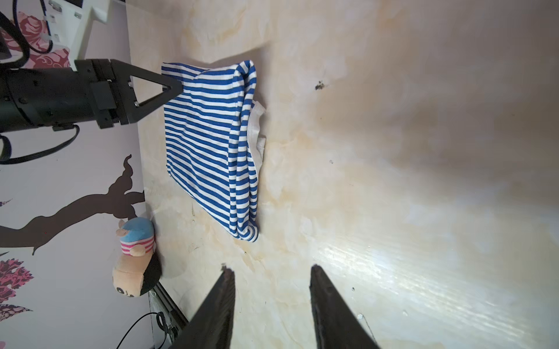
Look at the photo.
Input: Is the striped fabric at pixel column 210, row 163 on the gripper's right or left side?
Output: Left.
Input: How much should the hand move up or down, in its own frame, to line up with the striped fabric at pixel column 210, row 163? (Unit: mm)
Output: Down by 30 mm.
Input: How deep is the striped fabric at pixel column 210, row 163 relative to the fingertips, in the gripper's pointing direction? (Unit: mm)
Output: About 181 mm.
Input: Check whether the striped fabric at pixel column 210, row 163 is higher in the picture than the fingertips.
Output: Yes.
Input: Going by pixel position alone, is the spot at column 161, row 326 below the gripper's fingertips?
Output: Yes.
